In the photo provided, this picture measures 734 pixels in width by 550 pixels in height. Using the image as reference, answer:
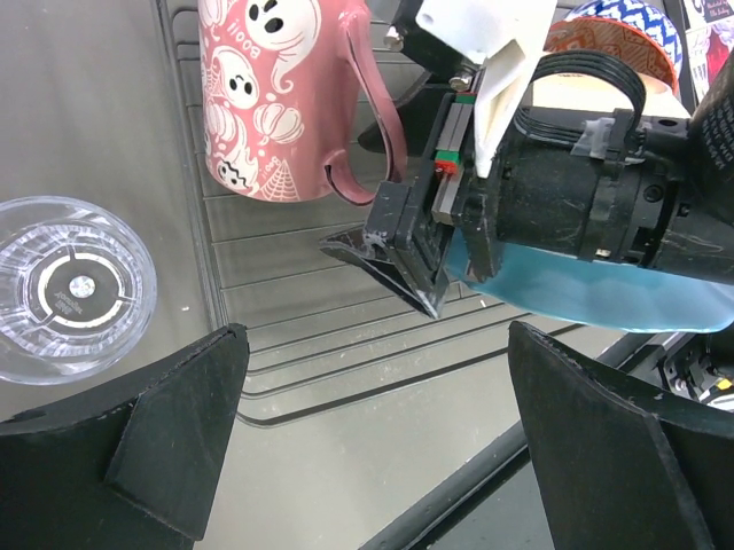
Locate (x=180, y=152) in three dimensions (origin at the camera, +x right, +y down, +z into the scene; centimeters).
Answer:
(-13.1, -8.4, 30.3)

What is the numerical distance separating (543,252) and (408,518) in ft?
0.840

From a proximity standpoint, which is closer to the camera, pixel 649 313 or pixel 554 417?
pixel 554 417

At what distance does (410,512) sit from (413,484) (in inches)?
0.93

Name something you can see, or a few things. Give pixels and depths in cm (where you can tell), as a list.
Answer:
- clear cup (69, 287)
- blue-and-white patterned bowl (619, 28): 32.5 cm
- pink mug (270, 104): 22.1 cm

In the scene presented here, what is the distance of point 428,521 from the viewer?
380mm

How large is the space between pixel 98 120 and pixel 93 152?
2.1cm

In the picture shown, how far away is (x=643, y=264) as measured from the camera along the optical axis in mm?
165

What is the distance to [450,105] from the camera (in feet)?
0.536

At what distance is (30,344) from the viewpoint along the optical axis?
0.251 metres

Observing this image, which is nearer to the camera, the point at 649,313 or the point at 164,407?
the point at 164,407

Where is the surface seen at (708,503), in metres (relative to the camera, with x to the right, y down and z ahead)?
(0.045, 0.031, 0.060)

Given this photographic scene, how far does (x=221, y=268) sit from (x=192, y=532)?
0.736ft

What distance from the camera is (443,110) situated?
163 millimetres

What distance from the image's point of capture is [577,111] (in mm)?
171

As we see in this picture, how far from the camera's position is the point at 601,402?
0.086 meters

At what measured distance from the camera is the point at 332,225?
0.348m

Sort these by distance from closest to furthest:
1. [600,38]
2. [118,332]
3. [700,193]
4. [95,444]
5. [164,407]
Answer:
[95,444] → [164,407] → [700,193] → [118,332] → [600,38]
